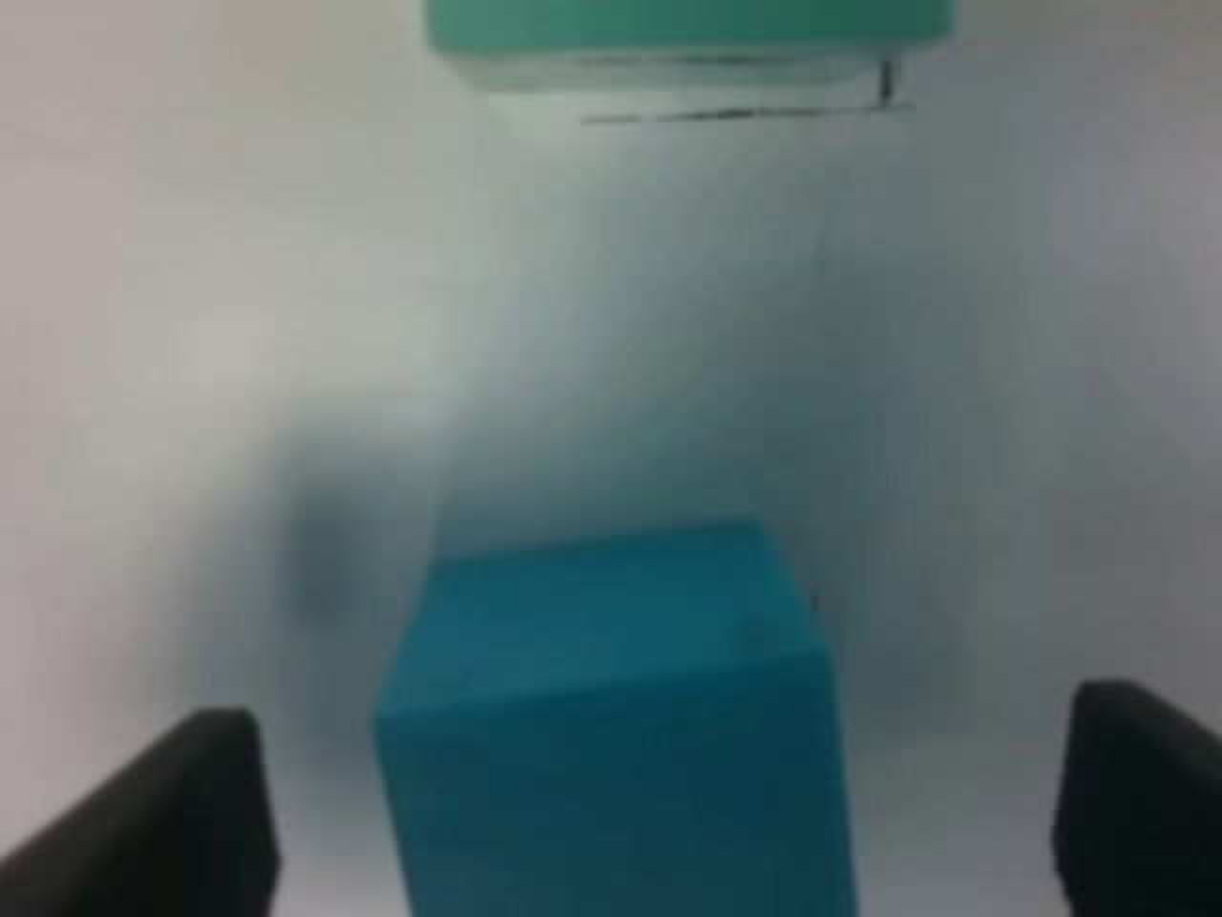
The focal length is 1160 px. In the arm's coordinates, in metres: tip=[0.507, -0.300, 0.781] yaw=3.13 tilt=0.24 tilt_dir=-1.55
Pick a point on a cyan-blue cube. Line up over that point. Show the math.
Cyan-blue cube: pixel (611, 726)
Where the gripper would land: (639, 749)
Offset right in the picture ≈ -0.003 m
Offset up in the picture ≈ 0.009 m
Picture right, in the arm's axes = (cos(yaw), sin(yaw)) = (cos(3.13), sin(3.13)) = (-1.000, 0.012)
Picture up, in the arm's axes = (-sin(yaw), cos(yaw)) = (-0.012, -1.000)
Move = offset right * picture right + offset up * picture up = -0.003 * (-1.000, 0.012) + 0.009 * (-0.012, -1.000) = (0.003, -0.009) m
Goal = tip + move = (0.507, -0.300) + (0.003, -0.009) = (0.510, -0.309) m
Length of the move = sqrt(0.003^2 + (-0.009)^2) = 0.009 m
Lined up already (within 0.02 m)? 0.009 < 0.02, so yes
